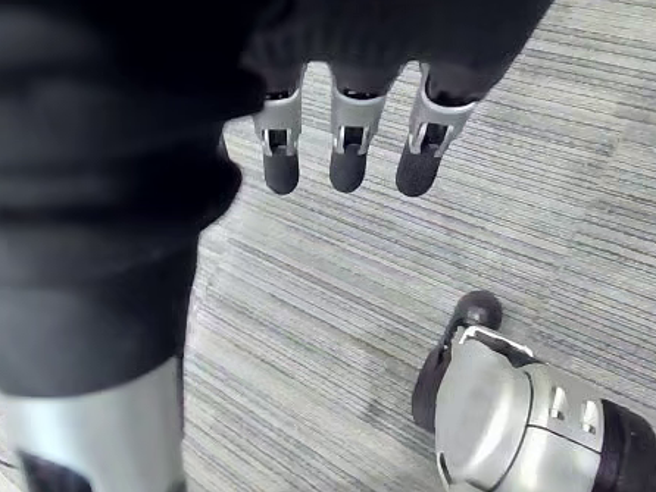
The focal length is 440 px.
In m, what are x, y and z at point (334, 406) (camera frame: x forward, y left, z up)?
(0.621, -0.009, -0.227)

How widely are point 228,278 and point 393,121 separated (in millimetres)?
342

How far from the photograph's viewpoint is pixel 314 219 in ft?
2.223

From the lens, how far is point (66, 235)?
0.188 feet

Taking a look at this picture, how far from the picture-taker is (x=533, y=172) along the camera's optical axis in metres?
0.602

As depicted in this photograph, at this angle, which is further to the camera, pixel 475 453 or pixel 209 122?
pixel 475 453

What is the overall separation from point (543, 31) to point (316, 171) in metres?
0.336

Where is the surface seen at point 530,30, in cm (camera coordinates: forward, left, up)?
(8.6, -3.5, 3.8)

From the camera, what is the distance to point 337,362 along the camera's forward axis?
0.630 metres

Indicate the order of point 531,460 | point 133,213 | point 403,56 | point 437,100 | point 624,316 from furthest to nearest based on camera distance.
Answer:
point 624,316 → point 531,460 → point 437,100 → point 403,56 → point 133,213

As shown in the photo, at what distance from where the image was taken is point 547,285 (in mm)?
575

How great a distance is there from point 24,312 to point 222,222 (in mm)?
674

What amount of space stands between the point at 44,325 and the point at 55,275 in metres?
0.021

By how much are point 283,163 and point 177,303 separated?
95 millimetres

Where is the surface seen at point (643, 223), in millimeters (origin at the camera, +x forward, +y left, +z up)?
(561, -359, 23)

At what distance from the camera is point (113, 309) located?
82 mm

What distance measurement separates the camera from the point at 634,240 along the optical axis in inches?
22.04

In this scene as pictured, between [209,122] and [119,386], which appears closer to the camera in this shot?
[209,122]

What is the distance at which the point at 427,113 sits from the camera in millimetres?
140

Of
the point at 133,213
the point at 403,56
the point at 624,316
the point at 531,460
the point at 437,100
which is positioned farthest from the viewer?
the point at 624,316

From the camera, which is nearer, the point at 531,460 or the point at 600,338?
the point at 531,460

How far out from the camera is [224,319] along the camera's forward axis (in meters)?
0.696

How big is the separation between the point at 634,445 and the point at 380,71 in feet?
0.893
